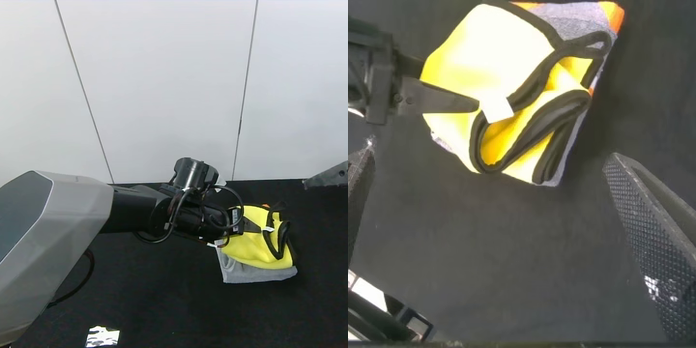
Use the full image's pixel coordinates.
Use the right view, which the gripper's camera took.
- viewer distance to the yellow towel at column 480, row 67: 29.4 centimetres.
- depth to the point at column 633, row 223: 11.5 centimetres.
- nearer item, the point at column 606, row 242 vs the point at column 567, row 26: The point at column 567, row 26.
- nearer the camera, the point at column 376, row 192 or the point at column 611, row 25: The point at column 611, row 25.
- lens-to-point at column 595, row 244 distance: 38.7 centimetres.
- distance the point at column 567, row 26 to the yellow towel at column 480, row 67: 10.6 centimetres.
